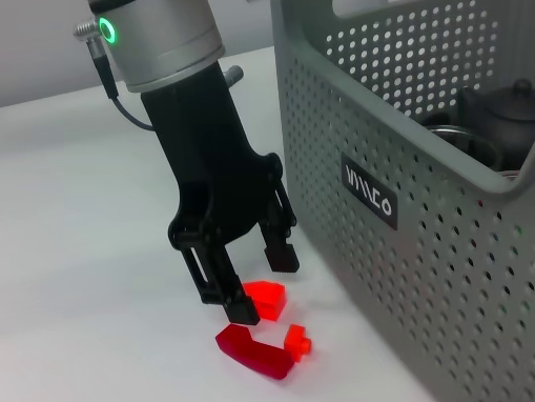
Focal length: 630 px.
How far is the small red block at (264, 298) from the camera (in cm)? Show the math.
True size ≈ 2.3 cm
Endpoints: (264, 281), (264, 318)
Size in the image = 318 - 281 = 37 px
Depth = focal length * true size / size in the image = 630 * 2.3 / 37 = 39.2 cm
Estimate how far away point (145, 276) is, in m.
0.464
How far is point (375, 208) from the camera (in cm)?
32.8
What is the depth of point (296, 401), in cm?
35.8
